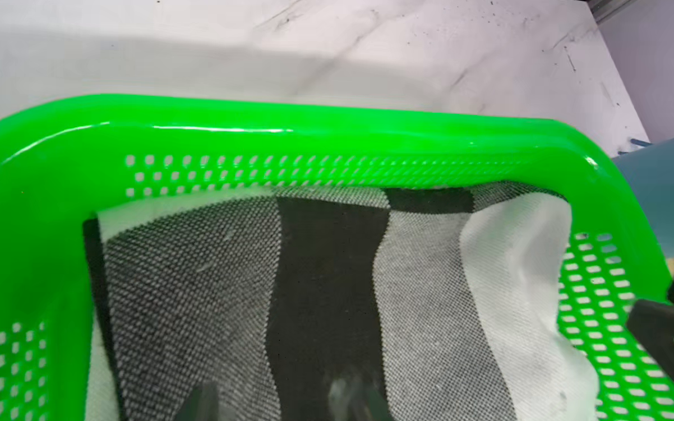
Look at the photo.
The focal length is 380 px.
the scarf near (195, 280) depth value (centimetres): 17.6
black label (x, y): black label not visible
